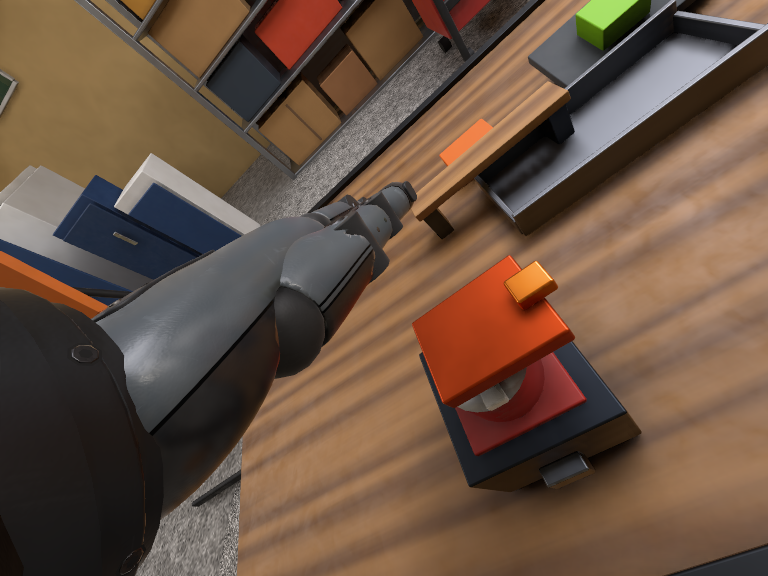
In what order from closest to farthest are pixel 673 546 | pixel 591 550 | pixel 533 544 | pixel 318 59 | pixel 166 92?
pixel 673 546 < pixel 591 550 < pixel 533 544 < pixel 318 59 < pixel 166 92

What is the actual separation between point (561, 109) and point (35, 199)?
407.5 centimetres

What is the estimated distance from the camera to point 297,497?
0.492 meters

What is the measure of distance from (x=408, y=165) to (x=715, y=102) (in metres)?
0.453

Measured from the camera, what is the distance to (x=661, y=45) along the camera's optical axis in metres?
0.440

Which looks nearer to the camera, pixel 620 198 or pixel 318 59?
pixel 620 198

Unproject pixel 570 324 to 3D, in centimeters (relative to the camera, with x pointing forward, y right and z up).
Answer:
(36.5, 19.9, -3.9)

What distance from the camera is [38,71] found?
3.545 meters

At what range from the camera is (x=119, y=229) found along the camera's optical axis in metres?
2.791

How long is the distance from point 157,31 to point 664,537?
3.588 meters

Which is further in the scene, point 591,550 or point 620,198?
point 620,198

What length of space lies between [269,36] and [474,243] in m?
3.093

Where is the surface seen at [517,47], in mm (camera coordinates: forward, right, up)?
(645, 252, 455)

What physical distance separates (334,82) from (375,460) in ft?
10.888

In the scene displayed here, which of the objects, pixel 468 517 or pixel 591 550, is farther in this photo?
pixel 468 517

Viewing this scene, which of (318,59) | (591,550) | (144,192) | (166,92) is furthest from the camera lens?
(166,92)

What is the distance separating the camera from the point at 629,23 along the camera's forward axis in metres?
0.446

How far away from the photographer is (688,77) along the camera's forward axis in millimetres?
397

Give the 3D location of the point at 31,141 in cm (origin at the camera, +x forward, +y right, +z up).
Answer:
(393.7, -406.9, 169.1)

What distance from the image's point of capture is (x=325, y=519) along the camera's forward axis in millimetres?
446

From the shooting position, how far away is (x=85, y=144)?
160.80 inches

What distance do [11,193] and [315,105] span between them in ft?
8.637

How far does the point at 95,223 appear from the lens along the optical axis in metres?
2.711
